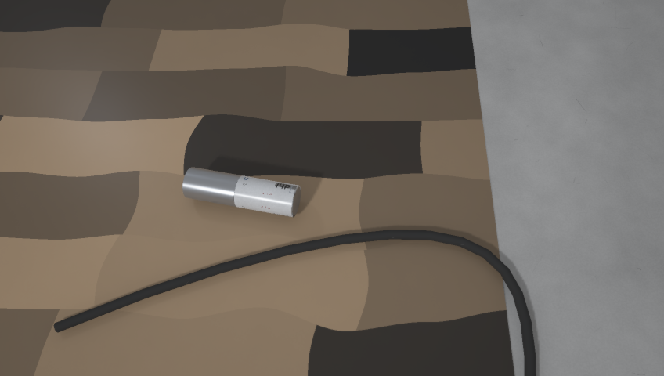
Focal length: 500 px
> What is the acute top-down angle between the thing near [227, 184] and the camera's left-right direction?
13°
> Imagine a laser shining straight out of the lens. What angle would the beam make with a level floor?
59°
